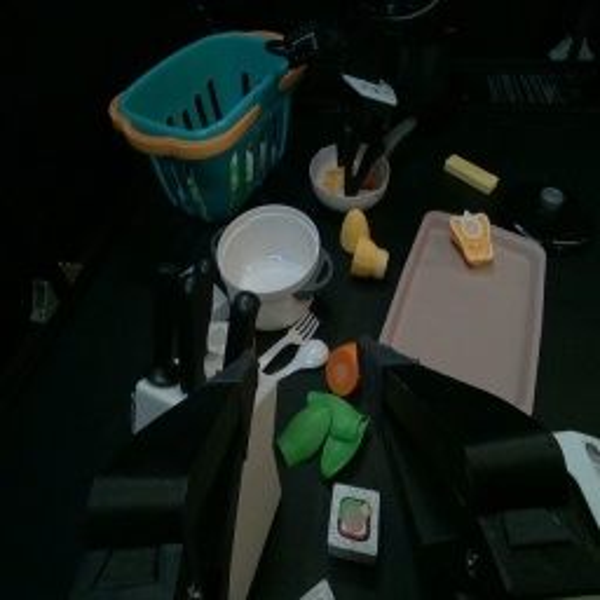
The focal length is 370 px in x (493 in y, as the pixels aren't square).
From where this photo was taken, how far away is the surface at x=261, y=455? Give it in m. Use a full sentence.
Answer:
The distance between the lens and the surface at x=261, y=455 is 0.251 metres.
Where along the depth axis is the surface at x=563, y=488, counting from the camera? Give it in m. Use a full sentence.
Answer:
The surface at x=563, y=488 lies at roughly 0.071 metres from the camera.
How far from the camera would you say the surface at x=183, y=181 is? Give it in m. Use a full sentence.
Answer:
The estimated depth of the surface at x=183, y=181 from the camera is 0.492 metres.
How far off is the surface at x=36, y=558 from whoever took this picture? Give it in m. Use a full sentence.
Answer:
Along the camera's viewing axis, the surface at x=36, y=558 is 0.309 metres out.
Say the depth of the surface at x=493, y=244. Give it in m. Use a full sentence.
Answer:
From the viewpoint of this photo, the surface at x=493, y=244 is 0.463 metres away.
